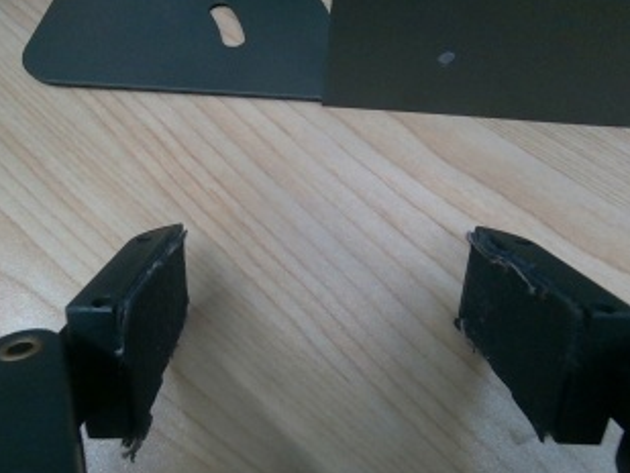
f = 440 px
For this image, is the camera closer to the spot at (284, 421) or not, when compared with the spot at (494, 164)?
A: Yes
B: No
A
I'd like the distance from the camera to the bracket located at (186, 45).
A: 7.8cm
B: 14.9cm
B
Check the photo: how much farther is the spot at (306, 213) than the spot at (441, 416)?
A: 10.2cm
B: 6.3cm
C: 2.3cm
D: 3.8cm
C
